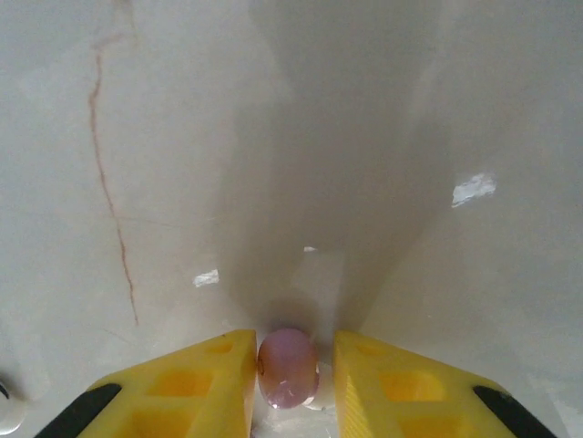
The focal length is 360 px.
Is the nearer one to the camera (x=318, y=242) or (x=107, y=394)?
(x=107, y=394)

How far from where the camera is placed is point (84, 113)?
74 mm

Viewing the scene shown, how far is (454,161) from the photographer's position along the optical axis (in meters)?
0.07

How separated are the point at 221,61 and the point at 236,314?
0.06m

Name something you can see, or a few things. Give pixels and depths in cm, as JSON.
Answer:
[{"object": "purple earbud", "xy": [289, 368], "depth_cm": 8.8}]

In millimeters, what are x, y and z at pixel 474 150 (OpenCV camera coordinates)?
(35, -13, 68)

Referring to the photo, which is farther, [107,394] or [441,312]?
[441,312]

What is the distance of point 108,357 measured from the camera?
113 millimetres

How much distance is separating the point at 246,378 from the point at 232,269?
0.083ft

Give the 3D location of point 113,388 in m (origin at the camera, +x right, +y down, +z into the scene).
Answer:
(-0.031, 0.030, 0.062)

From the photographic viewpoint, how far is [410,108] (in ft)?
0.21

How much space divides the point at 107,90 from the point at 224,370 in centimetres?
6.0

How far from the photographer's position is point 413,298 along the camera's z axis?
87 millimetres

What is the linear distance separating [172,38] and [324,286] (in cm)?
6.3

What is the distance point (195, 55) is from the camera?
6.6 centimetres

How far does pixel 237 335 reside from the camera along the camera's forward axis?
0.278ft

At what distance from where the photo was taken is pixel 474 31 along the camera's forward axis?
0.192ft

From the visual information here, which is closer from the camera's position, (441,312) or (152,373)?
(152,373)
